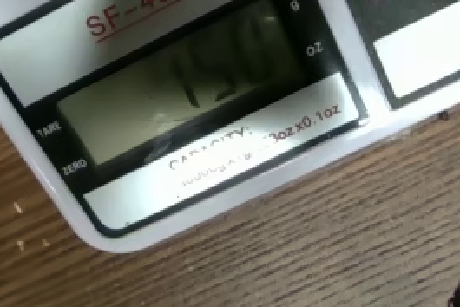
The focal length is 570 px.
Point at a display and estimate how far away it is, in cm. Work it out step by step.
Position in the image: (231, 61)
Endpoints: (76, 131), (286, 40)
Apparent size = √((286 − 76)² + (131 − 40)²) = 229 px
Physical size ≈ 5.0 cm
Depth = focal length × physical size / apparent size = 570 × 5.0 / 229 = 12.4 cm
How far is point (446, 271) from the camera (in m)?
0.152
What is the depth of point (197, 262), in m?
0.153
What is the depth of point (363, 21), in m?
0.120
